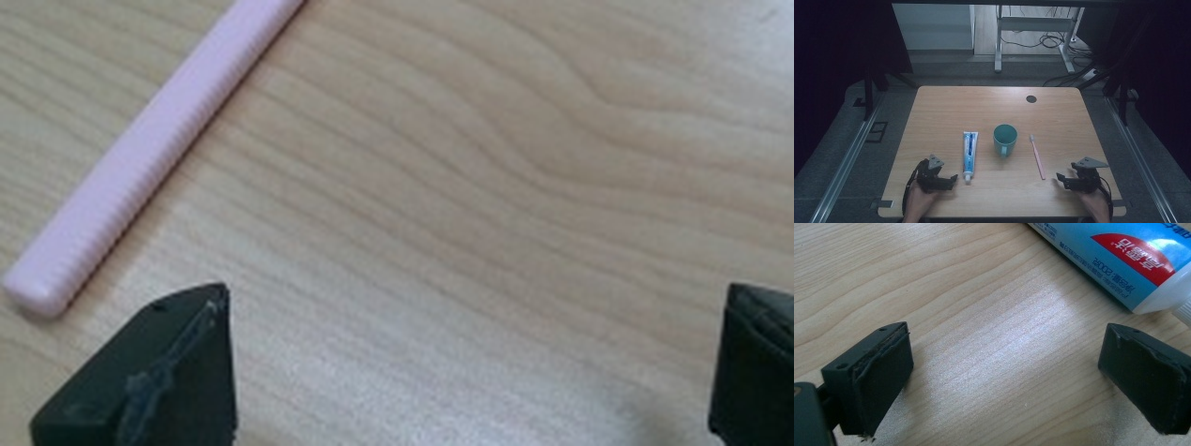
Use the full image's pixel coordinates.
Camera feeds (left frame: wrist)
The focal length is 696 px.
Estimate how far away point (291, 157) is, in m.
0.15
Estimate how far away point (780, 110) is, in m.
0.15
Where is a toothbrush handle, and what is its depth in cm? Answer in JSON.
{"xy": [203, 81], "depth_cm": 14.9}
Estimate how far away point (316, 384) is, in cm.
12.1
